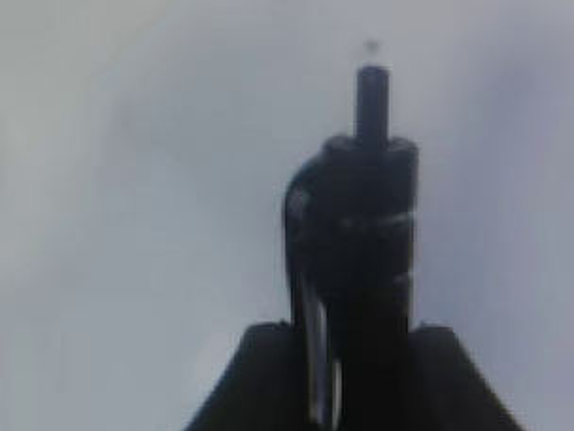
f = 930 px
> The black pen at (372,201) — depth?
Approximately 10.4 cm.
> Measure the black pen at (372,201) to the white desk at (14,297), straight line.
The distance is about 15.0 cm.
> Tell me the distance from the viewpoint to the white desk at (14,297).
It's roughly 23.2 cm from the lens.
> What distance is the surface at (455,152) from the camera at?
The surface at (455,152) sits about 22.8 cm away.
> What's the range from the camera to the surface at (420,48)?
Roughly 22.9 cm from the viewpoint.
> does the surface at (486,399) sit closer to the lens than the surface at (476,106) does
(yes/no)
Yes
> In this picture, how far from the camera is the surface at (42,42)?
That's 23.4 cm.
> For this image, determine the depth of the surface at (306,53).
The depth is 23.1 cm.
